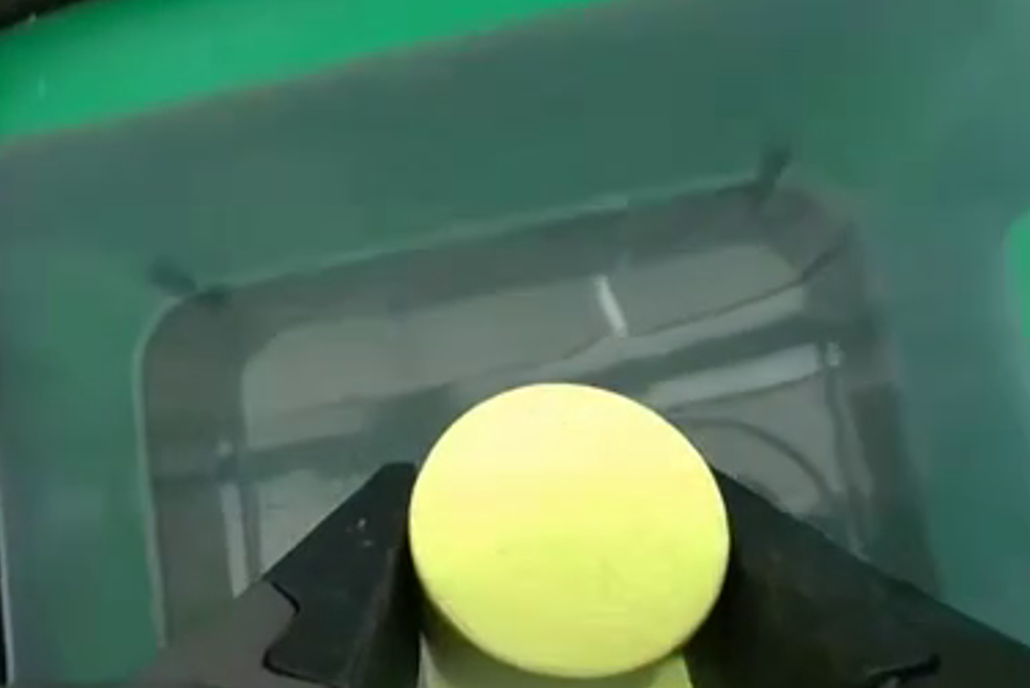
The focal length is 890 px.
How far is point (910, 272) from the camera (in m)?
0.200
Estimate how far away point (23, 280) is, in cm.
19.1
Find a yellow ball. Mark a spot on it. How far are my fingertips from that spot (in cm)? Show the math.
Where the fingertips would meet: pixel (541, 511), depth: about 11.0 cm
Yellow ball: pixel (568, 535), depth: about 8.1 cm
Forward = object depth - fingertip depth = 8.1 - 11.0 = -2.9 cm
Right of the fingertips: about 0.0 cm
Down from the fingertips: about -0.3 cm
Distance = sqrt(forward^2 + right^2 + down^2) = sqrt((-2.9)^2 + 0.0^2 + (-0.3)^2) = 2.9 cm
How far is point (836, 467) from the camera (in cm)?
19.8
